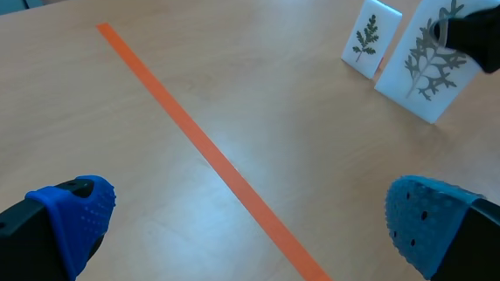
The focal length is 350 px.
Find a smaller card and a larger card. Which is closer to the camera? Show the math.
Smaller card: pixel (369, 37), depth ≈ 45.4 cm
Larger card: pixel (430, 51), depth ≈ 39.1 cm
Depths: 39.1 < 45.4
Answer: larger card
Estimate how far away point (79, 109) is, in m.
0.396
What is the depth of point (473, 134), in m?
0.419
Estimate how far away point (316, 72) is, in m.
0.459
